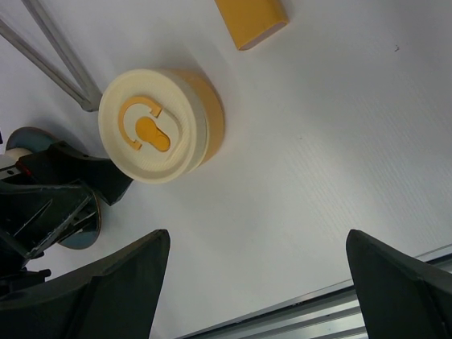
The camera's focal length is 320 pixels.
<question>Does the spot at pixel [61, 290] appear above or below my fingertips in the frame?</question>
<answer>below</answer>
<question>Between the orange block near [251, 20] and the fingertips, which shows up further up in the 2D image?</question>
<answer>the orange block near [251, 20]</answer>
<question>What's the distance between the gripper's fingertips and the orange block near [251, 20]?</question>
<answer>roughly 22.0 centimeters</answer>
